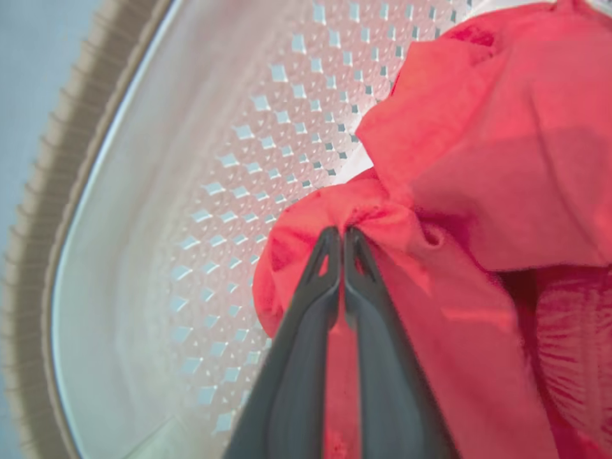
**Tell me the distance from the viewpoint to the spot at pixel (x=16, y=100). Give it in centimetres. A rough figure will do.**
38

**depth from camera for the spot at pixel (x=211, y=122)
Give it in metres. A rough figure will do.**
0.27

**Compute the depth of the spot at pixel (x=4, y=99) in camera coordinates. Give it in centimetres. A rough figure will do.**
39

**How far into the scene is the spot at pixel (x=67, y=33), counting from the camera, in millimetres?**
338

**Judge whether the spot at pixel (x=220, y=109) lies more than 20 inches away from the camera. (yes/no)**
No.

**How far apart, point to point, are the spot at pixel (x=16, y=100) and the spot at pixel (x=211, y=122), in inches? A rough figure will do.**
12

